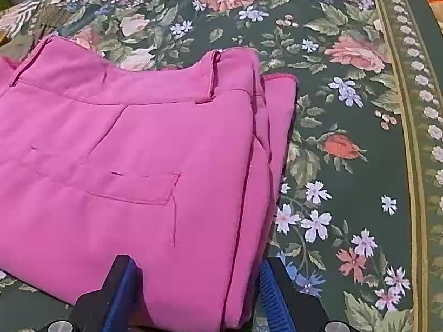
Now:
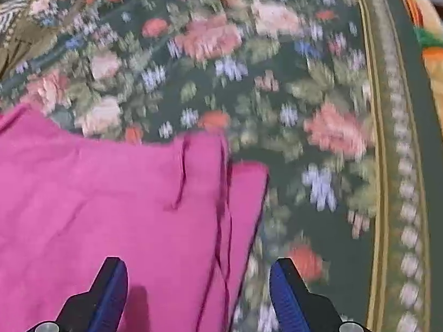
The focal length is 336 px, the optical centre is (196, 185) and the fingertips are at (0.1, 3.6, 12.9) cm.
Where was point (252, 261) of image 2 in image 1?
[293, 147]
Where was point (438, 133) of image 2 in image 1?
out of view
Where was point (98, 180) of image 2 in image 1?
[131, 95]
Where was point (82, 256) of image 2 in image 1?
[122, 155]
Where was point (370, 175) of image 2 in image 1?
[390, 84]
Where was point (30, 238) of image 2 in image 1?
[68, 148]
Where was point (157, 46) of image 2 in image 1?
[182, 4]
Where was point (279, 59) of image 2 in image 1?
[296, 2]
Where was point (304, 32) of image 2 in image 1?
out of view
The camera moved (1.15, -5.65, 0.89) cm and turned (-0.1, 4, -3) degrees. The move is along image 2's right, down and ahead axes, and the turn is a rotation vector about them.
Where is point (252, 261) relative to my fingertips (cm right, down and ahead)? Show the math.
Same point in image 1: (293, 147)
Lens distortion: small
With the camera's turn undone = (293, 147) rotated by (0.1, -4, 3) degrees = (270, 152)
Disparity in y = 152 - 261 = -109 px
Pixels from centre = 152 - 185 = -33 px
Depth = (focal length * move down - pixels from centre * move ahead) / disparity = (336 * (-5.65) - (-33) * 0.89) / (-109) = (-1898.4 - (-29.37)) / (-109) = -1869.03 / (-109) = 17.1 cm
Right of the camera ≈ 3.0 cm
Down from the camera ≈ 4.0 cm
Offset = (right, down, depth) - fingertips = (3.0, 4.0, 17.1) - (0.1, 3.6, 12.9) = (2.9, 0.4, 4.2) cm
Between the fingers? no
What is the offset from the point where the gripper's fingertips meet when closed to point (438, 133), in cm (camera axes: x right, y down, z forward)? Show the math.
Same point in image 1: out of view, so can't triangulate
Depth ≈ 20.6 cm
Right of the camera ≈ 18.6 cm
Down from the camera ≈ -4.0 cm
Offset = (right, down, depth) - fingertips = (18.6, -4.0, 20.6) - (0.1, 3.6, 12.9) = (18.5, -7.6, 7.7) cm
Between the fingers? no
